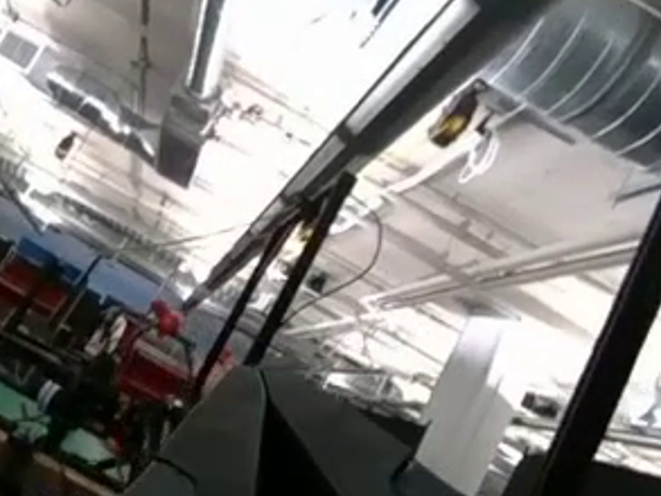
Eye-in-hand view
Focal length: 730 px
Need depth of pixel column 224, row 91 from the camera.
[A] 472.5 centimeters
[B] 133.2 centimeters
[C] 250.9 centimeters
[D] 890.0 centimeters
[A] 472.5 centimeters
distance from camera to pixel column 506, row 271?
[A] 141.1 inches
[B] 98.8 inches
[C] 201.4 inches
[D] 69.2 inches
[C] 201.4 inches
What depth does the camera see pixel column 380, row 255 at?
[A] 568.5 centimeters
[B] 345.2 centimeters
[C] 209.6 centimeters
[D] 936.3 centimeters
[A] 568.5 centimeters
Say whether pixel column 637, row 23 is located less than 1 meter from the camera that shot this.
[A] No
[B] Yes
[A] No
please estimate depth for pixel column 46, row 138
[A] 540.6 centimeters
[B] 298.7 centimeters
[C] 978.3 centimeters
[A] 540.6 centimeters
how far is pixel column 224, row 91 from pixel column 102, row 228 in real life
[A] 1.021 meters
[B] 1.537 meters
[B] 1.537 meters
